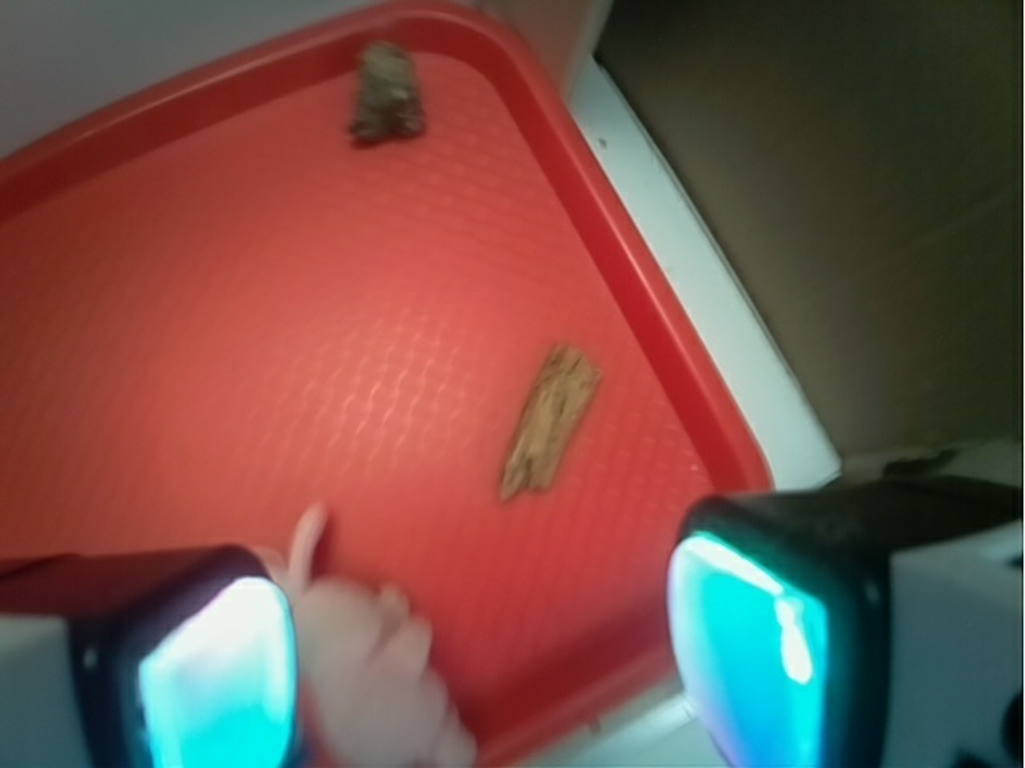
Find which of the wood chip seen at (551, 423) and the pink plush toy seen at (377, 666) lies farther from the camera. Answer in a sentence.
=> For the wood chip seen at (551, 423) versus the pink plush toy seen at (377, 666), the deeper object is the wood chip.
